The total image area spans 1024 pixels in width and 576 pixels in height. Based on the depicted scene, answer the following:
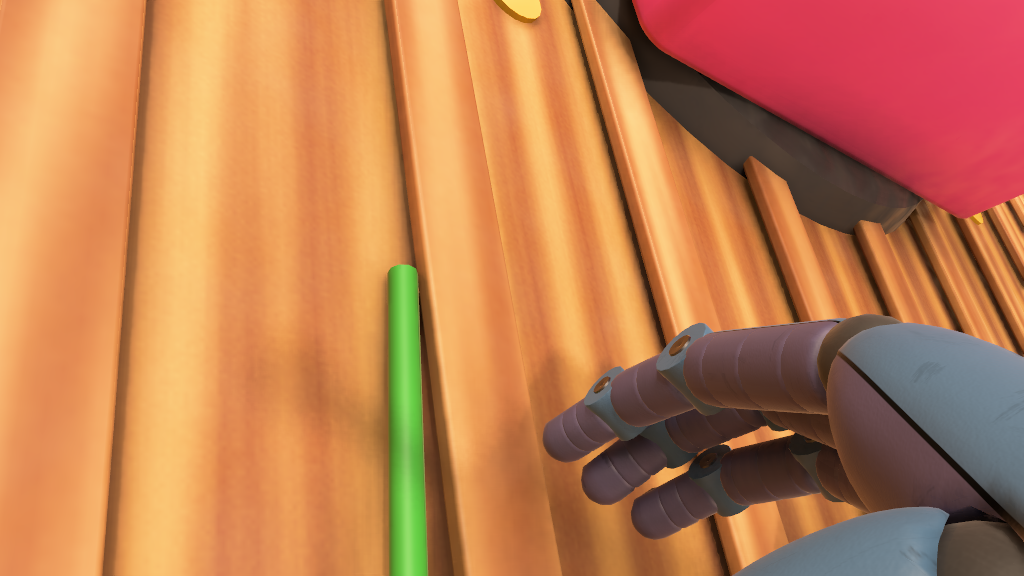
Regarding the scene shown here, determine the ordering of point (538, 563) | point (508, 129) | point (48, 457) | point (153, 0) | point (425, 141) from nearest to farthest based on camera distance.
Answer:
point (48, 457) → point (538, 563) → point (153, 0) → point (425, 141) → point (508, 129)

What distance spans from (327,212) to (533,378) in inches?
3.66

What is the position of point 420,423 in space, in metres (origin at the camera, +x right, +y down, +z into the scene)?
(-0.026, 0.039, 0.222)

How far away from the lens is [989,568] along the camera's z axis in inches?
2.91

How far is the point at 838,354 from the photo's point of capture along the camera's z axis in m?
0.122

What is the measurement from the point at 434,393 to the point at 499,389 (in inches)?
0.90

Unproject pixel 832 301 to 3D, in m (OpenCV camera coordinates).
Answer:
(0.186, 0.008, 0.451)

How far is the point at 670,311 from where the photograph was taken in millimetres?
338

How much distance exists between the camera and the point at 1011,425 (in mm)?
85

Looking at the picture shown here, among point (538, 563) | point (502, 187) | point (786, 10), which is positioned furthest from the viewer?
point (786, 10)

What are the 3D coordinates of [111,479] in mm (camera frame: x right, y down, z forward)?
(-92, 44, 178)

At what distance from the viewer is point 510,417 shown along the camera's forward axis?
0.816ft

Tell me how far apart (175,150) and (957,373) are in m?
0.210

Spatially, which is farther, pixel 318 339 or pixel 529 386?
pixel 529 386

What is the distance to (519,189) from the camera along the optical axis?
0.329 m

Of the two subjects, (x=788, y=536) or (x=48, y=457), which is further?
(x=788, y=536)

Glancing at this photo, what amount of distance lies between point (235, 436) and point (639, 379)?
0.105m

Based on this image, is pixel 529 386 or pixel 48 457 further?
pixel 529 386

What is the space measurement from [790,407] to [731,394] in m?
0.016

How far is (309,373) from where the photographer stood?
22.4 centimetres

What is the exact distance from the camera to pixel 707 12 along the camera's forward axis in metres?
0.387

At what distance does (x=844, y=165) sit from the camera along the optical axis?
0.522m

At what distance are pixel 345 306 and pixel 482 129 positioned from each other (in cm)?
12.2
